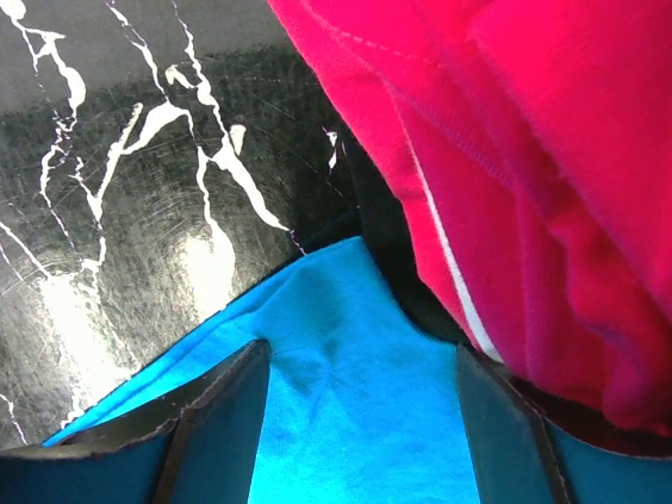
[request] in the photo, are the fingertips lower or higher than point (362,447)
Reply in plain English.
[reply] In the photo, the fingertips appear higher than point (362,447).
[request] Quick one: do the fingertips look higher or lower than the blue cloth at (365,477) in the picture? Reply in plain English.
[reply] The fingertips are higher in the picture.
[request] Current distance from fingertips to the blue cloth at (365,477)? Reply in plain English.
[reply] Straight-line range from the fingertips to the blue cloth: 0.050 meters.
